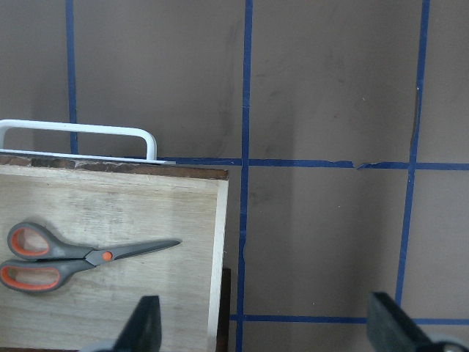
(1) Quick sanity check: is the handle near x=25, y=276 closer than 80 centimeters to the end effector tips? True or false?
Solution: True
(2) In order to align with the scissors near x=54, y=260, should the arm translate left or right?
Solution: Left
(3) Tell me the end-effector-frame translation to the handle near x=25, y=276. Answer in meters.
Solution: Left by 0.242 meters; down by 0.070 meters; forward by 0.203 meters
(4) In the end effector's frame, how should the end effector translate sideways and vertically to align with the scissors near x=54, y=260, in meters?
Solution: Left by 0.209 meters; down by 0.052 meters
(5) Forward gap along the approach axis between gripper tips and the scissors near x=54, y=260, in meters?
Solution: Approximately 0.204 meters
